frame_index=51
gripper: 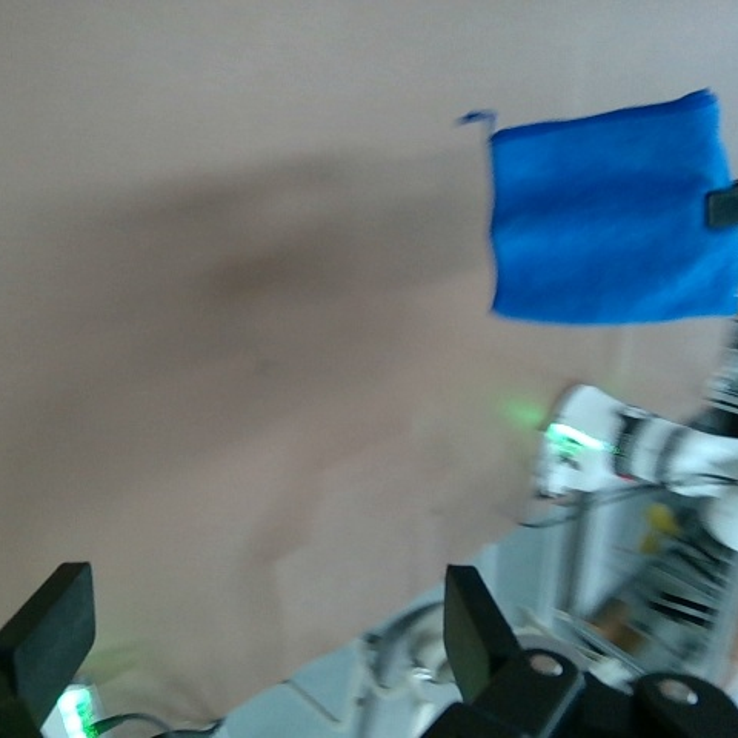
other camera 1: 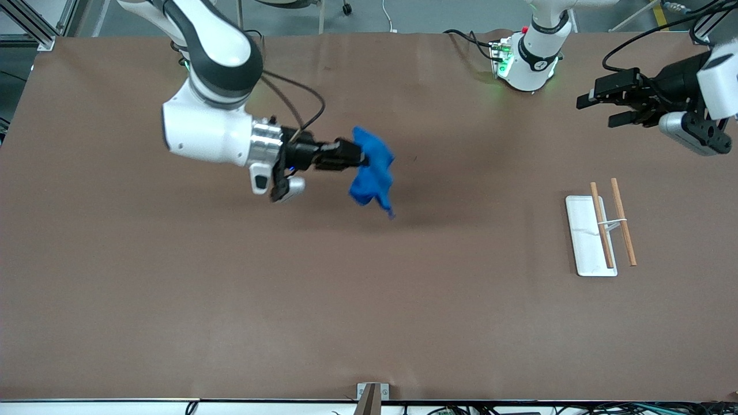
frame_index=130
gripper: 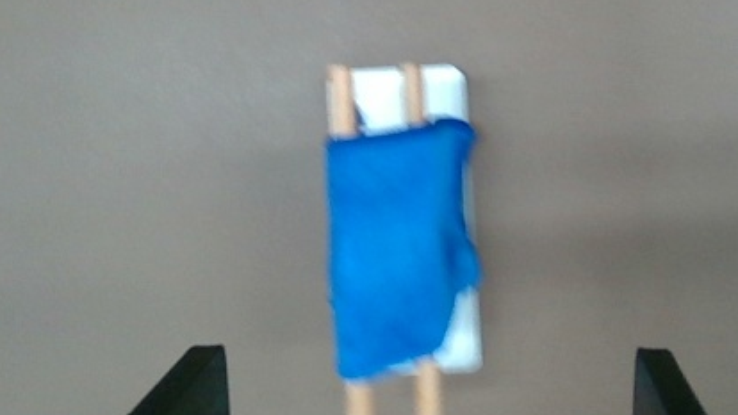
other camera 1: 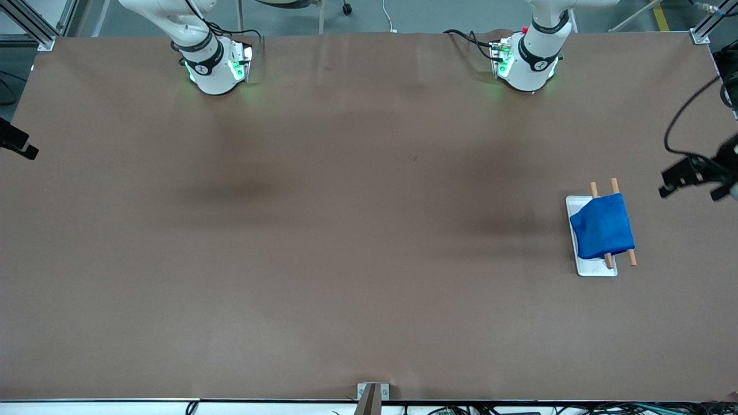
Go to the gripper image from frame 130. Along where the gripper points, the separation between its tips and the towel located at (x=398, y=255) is 27 centimetres.
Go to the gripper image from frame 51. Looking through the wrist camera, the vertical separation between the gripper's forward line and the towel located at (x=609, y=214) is 15 centimetres up.
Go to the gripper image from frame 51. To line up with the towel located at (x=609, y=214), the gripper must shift right.
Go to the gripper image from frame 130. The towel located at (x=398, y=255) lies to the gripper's left.
